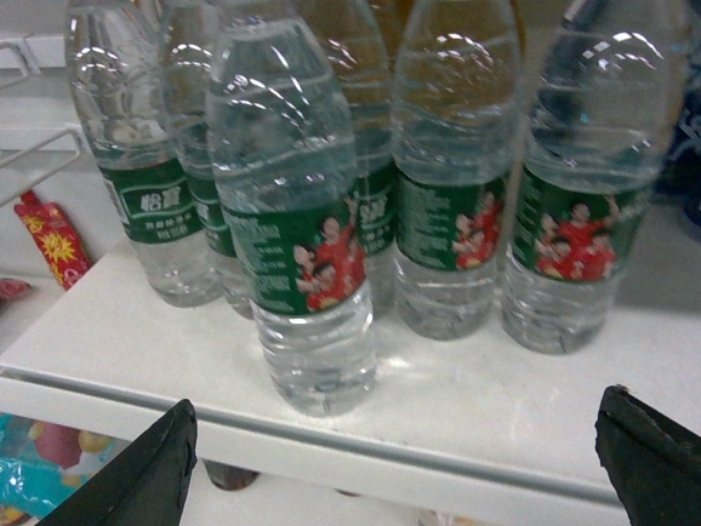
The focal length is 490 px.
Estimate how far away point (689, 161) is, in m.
0.380
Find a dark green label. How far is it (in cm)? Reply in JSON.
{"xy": [303, 232], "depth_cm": 19.7}
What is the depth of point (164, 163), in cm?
29.6
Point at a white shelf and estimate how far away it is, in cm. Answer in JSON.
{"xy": [496, 401], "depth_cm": 28.2}
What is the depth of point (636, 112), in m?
0.203
